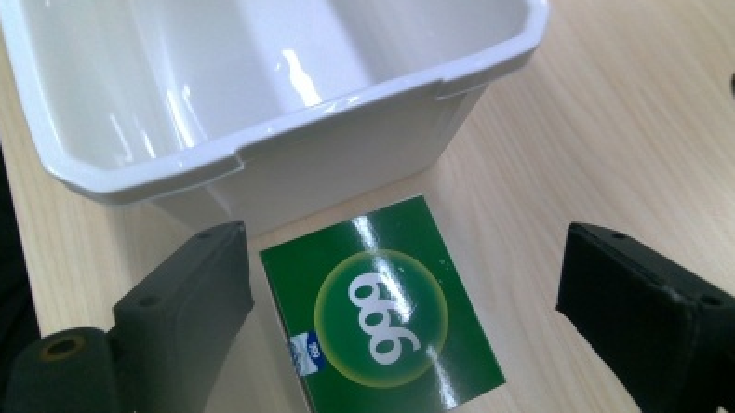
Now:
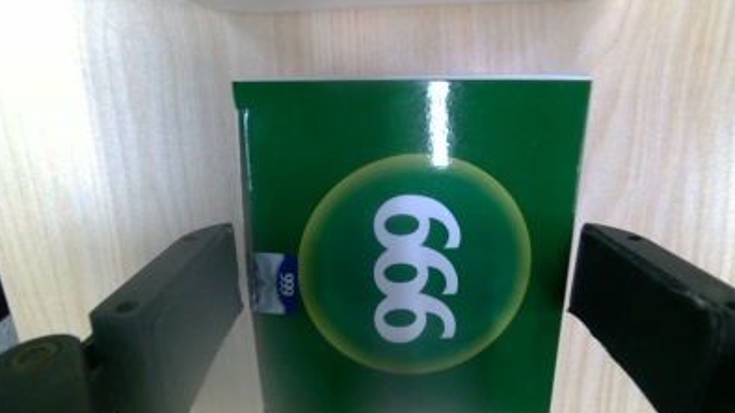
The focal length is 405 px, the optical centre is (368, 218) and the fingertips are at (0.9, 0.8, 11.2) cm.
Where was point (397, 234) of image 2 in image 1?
[363, 297]
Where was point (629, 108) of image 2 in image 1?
[484, 211]
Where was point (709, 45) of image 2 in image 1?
[506, 167]
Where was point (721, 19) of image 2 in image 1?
[503, 154]
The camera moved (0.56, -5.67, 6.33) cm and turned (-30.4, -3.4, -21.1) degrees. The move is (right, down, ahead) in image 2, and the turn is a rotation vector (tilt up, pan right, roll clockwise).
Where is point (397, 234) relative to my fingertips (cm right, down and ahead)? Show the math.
In image 1: (363, 297)
Lens distortion: small
Without the rotation = (363, 297) rotated by (30.4, 3.4, 21.1) degrees = (399, 78)
Shift in y = 78 - 234 = -156 px
Pixels from centre = 78 - 218 = -140 px
Depth = (focal length * move down - pixels from centre * move ahead) / shift = (405 * (-5.67) - (-140) * 6.33) / (-156) = (-2296.35 - (-886.2)) / (-156) = -1410.15 / (-156) = 9.0 cm
Right of the camera = (x - centre x) * depth / focal length = (397 - 368) * 9.0 / 405 = 0.6 cm
Down from the camera = (y - centre y) * depth / focal length = (234 - 218) * 9.0 / 405 = 0.4 cm
Offset = (right, down, depth) - fingertips = (0.6, 0.4, 9.0) - (0.9, 0.8, 11.2) = (-0.3, -0.4, -2.2) cm
Would the fingertips close on that exact spot? maybe
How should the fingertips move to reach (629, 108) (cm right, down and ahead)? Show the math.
In image 1: (484, 211)
Lens distortion: small
Without the rotation = (484, 211) rotated by (30.4, 3.4, 21.1) degrees = (566, 33)
Shift in y = 33 - 108 = -75 px
Pixels from centre = 33 - 218 = -185 px
Depth = (focal length * move down - pixels from centre * move ahead) / shift = (405 * (-5.67) - (-185) * 6.33) / (-75) = (-2296.35 - (-1171.05)) / (-75) = -1125.3 / (-75) = 15.0 cm
Right of the camera = (x - centre x) * depth / focal length = (629 - 368) * 15.0 / 405 = 9.7 cm
Down from the camera = (y - centre y) * depth / focal length = (108 - 218) * 15.0 / 405 = -4.1 cm
Offset = (right, down, depth) - fingertips = (9.7, -4.1, 15.0) - (0.9, 0.8, 11.2) = (8.8, -4.9, 3.8) cm
Would the fingertips close on that exact spot? no
